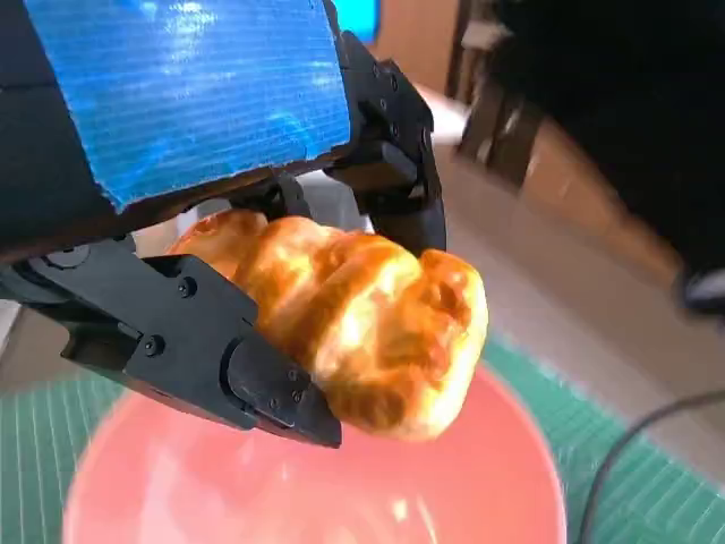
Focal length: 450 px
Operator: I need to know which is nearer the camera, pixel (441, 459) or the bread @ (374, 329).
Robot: the bread @ (374, 329)
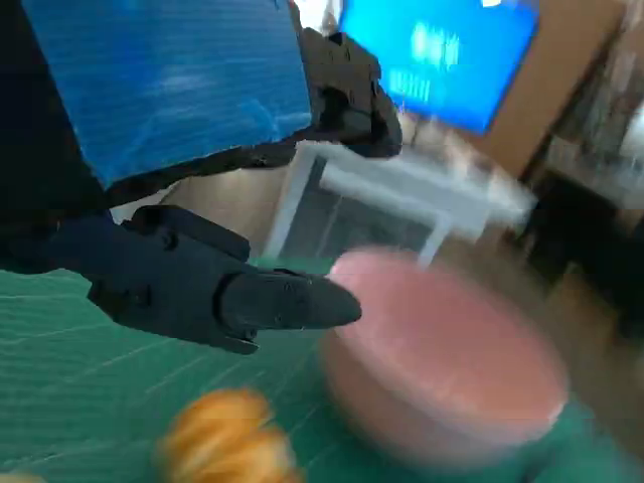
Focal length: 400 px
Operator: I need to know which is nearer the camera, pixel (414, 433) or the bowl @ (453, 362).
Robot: pixel (414, 433)
